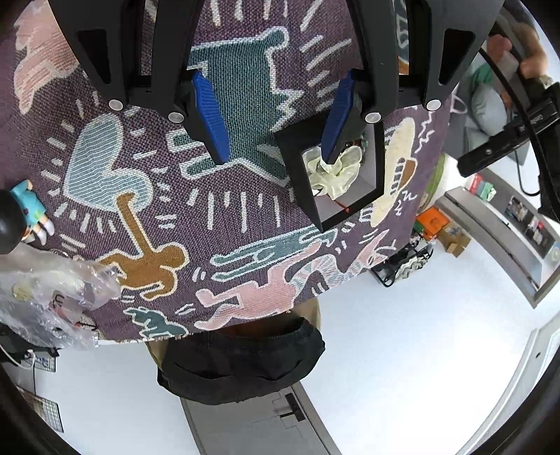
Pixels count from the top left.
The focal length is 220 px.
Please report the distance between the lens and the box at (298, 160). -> It's roughly 192 mm from the lens.
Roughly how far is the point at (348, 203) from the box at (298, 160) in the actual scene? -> Best guess: 111 mm.
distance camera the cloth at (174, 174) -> About 202 mm from the camera.
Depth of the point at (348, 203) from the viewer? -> I'd estimate 268 mm.
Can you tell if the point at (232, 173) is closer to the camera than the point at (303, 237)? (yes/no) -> Yes.
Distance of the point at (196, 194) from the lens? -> Maybe 226 mm.
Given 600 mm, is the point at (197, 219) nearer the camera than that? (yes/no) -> Yes.
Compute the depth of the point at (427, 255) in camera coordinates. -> 1624 mm from the camera.
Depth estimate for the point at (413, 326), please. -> Roughly 1346 mm from the viewpoint.
